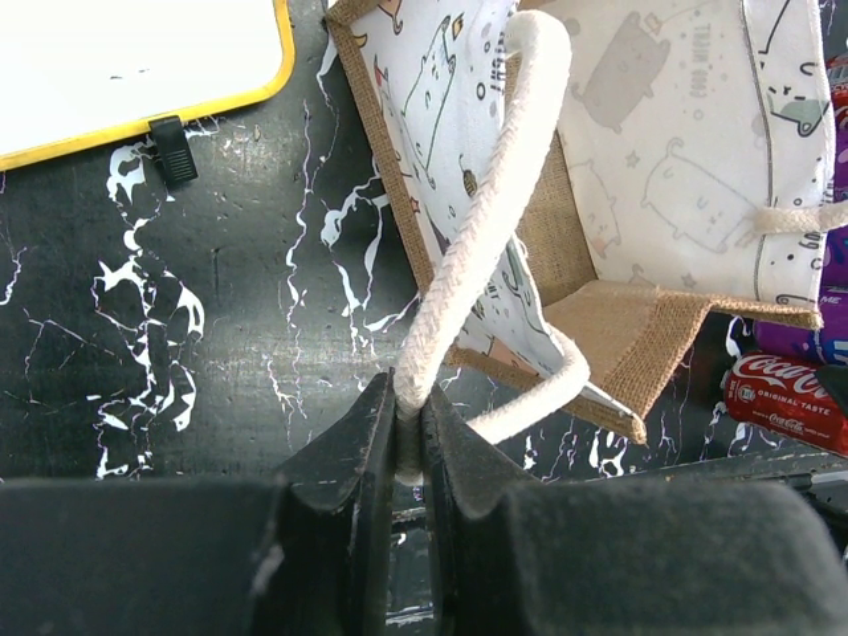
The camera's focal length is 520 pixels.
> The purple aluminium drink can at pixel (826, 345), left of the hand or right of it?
Right.
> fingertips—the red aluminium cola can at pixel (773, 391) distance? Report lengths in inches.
15.8 inches.
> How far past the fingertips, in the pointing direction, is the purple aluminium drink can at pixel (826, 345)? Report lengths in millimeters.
169 millimeters.
